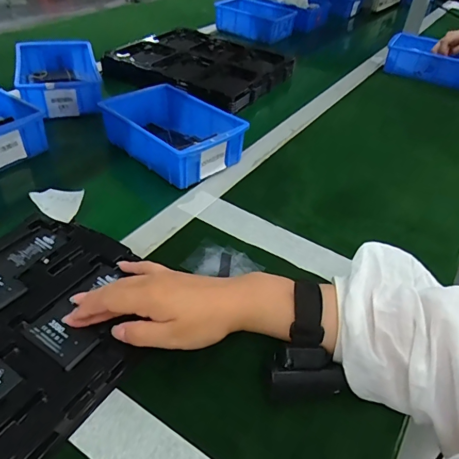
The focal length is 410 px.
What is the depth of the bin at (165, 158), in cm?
60.7
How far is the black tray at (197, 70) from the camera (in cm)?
85.8
